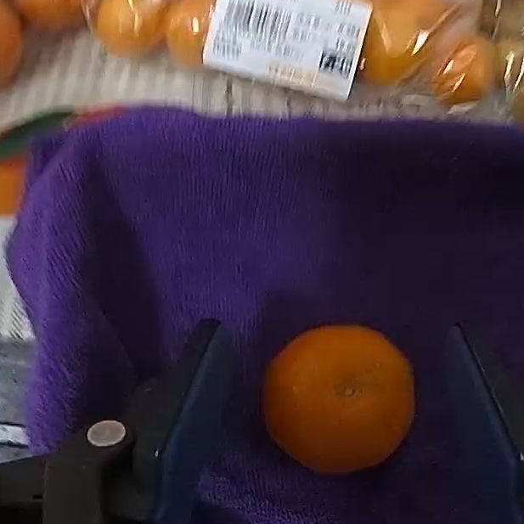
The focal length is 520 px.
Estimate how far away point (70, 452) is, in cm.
6.7
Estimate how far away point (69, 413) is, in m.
0.101
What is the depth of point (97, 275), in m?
0.124
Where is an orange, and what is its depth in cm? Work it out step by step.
Pixel: (339, 390)
Edge pixels: (262, 399), (414, 399)
Size in the image = 414 − 262 = 152 px
Real size ≈ 3.8 cm
Depth = focal length × real size / size in the image = 520 × 3.8 / 152 = 13.0 cm
